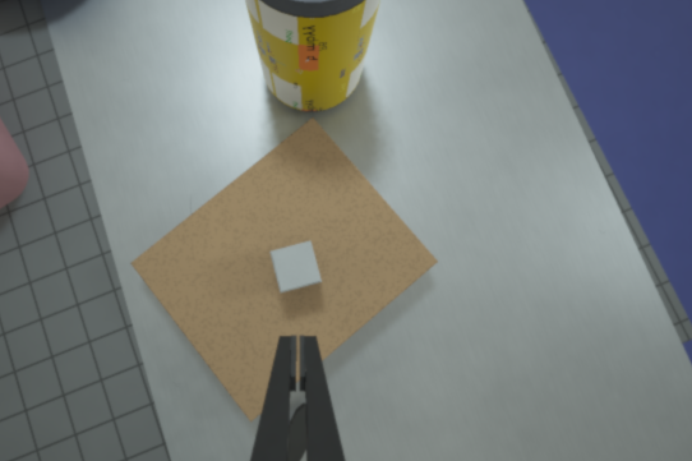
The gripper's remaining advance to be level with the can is 7.0 cm.
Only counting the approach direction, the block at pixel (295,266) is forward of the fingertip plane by 6.4 cm.
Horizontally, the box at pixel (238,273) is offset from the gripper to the left.
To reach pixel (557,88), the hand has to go right.
